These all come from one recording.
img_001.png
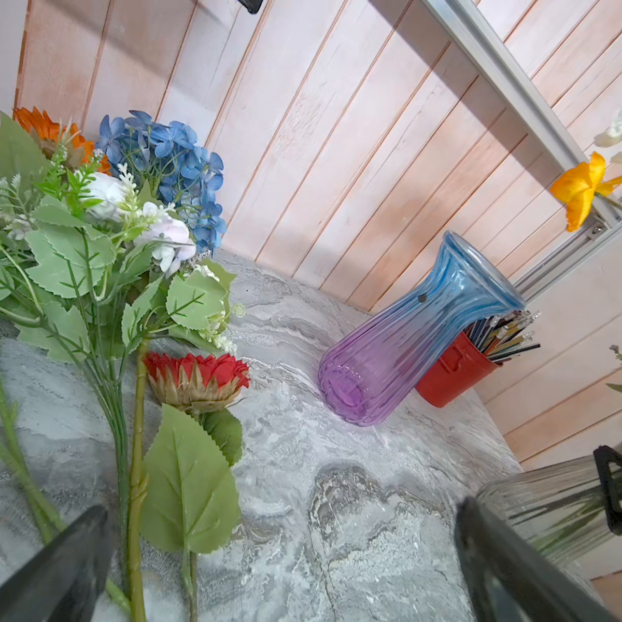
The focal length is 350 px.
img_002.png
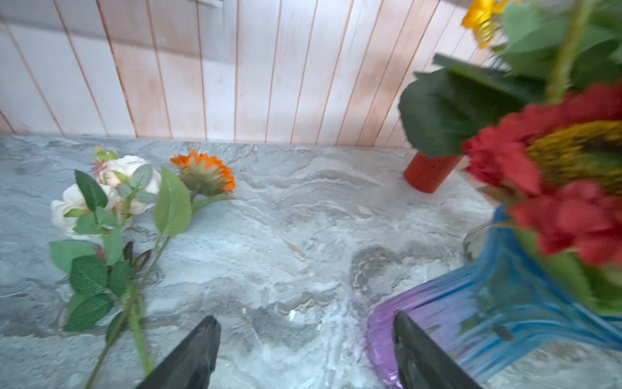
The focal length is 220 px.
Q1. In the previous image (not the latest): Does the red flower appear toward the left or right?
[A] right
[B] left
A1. [B]

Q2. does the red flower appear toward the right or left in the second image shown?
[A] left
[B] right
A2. [B]

